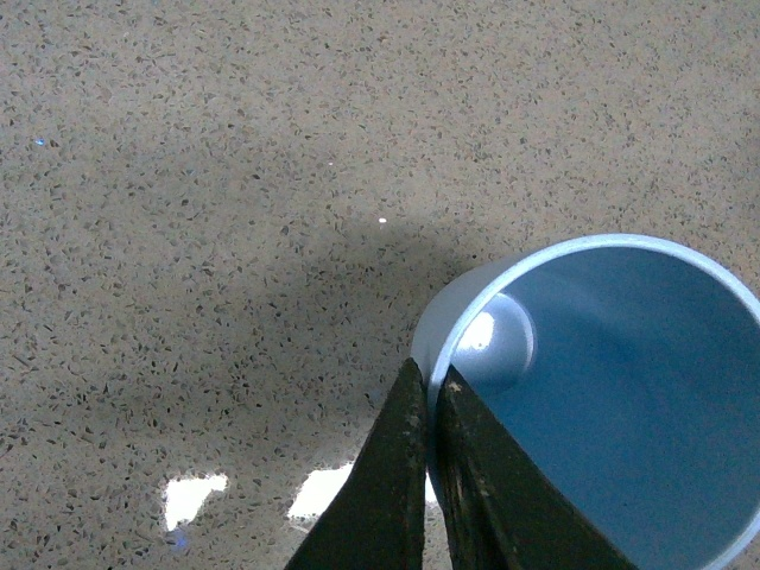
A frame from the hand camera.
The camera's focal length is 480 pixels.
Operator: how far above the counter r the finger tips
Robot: Approx. 9.1 centimeters
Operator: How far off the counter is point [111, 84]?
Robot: Approx. 0.0 centimeters
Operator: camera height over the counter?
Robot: Approx. 19.0 centimeters
